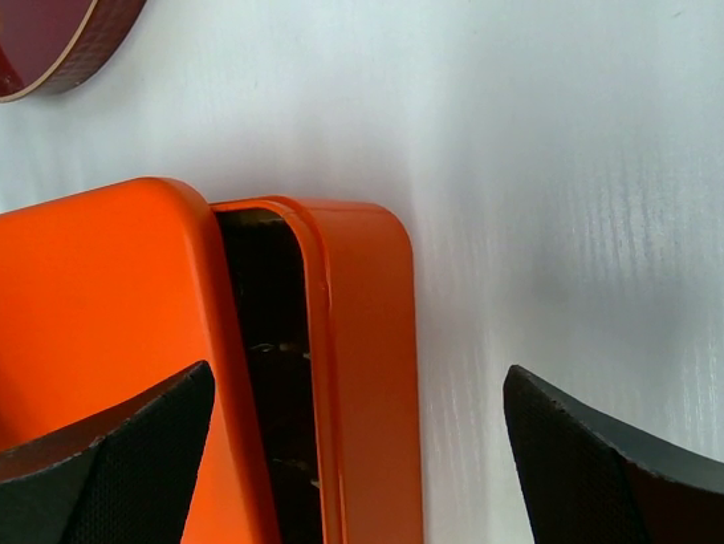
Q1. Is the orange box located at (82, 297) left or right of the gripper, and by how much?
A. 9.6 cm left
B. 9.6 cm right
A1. A. 9.6 cm left

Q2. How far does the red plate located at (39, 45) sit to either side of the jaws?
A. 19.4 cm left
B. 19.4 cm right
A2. A. 19.4 cm left

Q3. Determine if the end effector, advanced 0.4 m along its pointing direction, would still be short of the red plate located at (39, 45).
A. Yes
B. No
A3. B. No

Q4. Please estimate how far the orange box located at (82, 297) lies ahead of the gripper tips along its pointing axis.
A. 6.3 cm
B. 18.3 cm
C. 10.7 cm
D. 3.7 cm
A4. D. 3.7 cm

